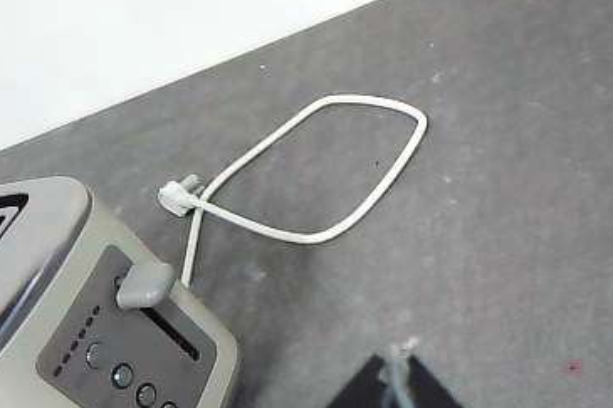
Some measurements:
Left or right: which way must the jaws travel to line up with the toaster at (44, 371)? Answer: left
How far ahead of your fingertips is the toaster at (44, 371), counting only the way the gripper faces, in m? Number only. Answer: 0.205
